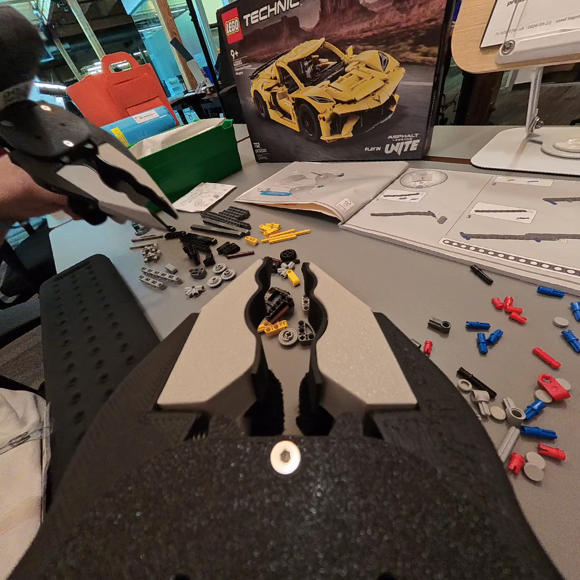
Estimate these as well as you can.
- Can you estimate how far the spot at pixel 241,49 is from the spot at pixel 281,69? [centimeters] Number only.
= 9.3
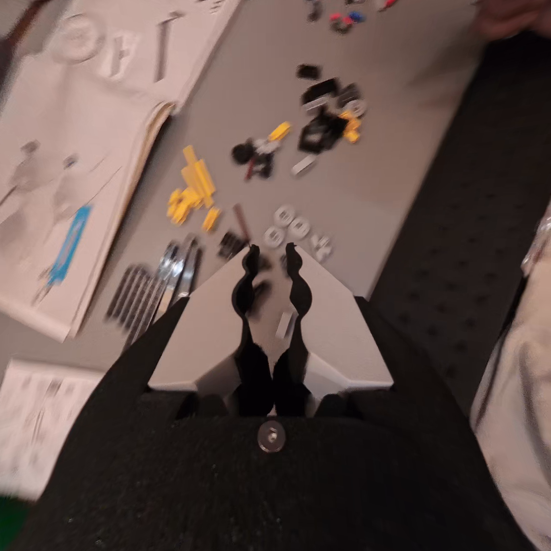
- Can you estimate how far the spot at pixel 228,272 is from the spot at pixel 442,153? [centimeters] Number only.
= 23.9
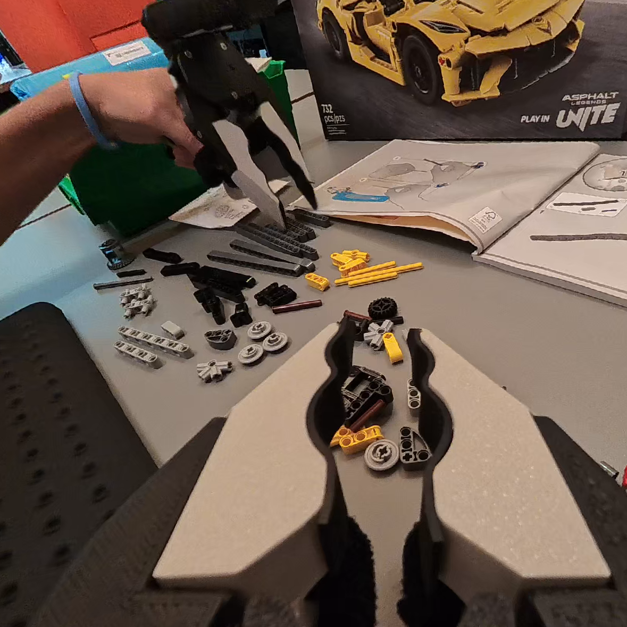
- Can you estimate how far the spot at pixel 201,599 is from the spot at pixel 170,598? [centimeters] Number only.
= 0.5
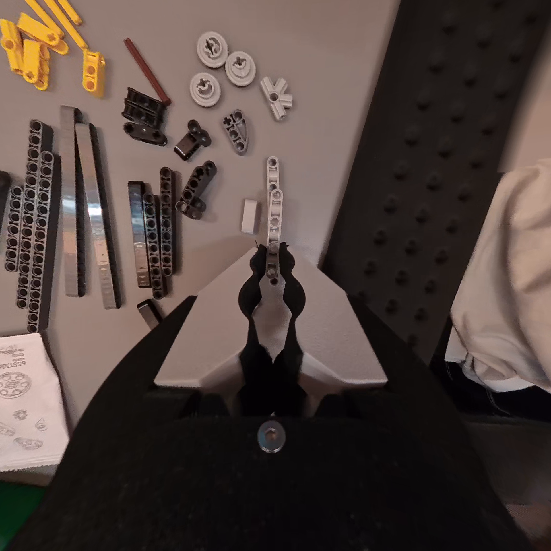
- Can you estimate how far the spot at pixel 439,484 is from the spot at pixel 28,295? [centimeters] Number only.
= 22.4
